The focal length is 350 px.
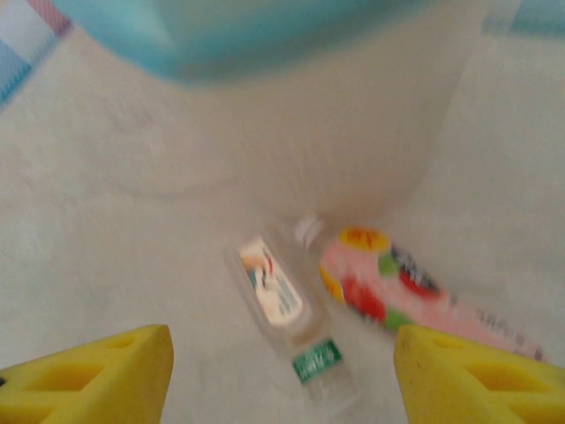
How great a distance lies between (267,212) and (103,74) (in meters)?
0.41

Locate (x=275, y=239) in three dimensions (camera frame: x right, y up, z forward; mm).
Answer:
(-3, -28, 370)

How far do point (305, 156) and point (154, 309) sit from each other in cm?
24.8

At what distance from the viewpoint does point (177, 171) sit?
0.44 meters

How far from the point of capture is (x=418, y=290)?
260mm

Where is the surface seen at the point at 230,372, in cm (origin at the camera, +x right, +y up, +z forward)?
(-4.5, -15.0, 32.5)

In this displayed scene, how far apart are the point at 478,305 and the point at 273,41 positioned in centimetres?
28.1

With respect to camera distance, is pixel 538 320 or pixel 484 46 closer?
pixel 538 320

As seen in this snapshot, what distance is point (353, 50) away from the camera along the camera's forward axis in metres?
0.15

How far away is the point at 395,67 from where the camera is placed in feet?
0.56

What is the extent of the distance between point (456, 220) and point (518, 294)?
0.08 meters

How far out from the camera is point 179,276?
0.38 m

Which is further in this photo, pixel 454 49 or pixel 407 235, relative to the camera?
pixel 407 235

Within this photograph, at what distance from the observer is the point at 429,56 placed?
0.579 ft

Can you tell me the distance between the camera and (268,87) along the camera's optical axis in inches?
6.48

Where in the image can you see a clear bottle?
(282, 305)

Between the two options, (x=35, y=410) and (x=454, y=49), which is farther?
(x=454, y=49)

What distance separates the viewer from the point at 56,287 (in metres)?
0.41

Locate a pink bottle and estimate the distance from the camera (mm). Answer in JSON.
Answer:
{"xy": [397, 287], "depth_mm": 261}
